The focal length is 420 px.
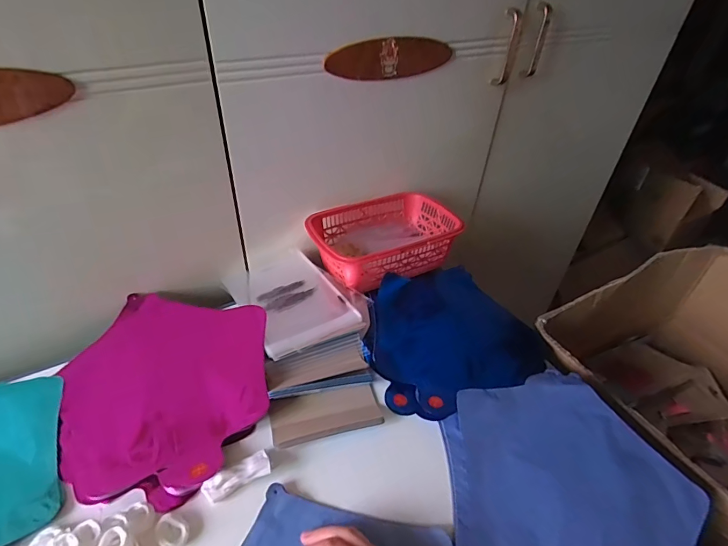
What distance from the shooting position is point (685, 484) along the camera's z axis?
16.66 inches

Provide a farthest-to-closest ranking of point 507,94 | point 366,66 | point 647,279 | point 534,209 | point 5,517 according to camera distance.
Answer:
point 534,209
point 647,279
point 507,94
point 366,66
point 5,517

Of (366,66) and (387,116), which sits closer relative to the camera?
(366,66)

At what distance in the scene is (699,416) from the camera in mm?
843

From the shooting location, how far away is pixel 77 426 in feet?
1.383

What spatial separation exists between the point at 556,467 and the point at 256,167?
607 mm

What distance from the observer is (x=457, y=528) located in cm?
37.2

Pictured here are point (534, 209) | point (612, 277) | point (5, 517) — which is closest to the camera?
point (5, 517)

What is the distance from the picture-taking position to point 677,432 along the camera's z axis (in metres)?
0.813

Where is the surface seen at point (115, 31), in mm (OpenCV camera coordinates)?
(-552, -536, 922)

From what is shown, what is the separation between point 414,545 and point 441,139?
0.627m

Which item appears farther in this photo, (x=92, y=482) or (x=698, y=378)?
(x=698, y=378)

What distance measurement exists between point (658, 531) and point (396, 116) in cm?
66.5

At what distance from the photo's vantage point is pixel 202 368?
0.476 m

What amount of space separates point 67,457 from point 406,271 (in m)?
0.443

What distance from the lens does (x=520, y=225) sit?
118.7 centimetres

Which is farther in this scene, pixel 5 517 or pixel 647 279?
pixel 647 279

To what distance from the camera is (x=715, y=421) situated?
816 millimetres

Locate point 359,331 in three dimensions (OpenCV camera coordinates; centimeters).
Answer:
(-0.6, 7.4, 52.4)

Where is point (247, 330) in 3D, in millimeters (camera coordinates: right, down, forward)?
(-143, 71, 510)

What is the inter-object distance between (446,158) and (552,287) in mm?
701

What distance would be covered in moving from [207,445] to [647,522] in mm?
426

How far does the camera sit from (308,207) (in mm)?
744
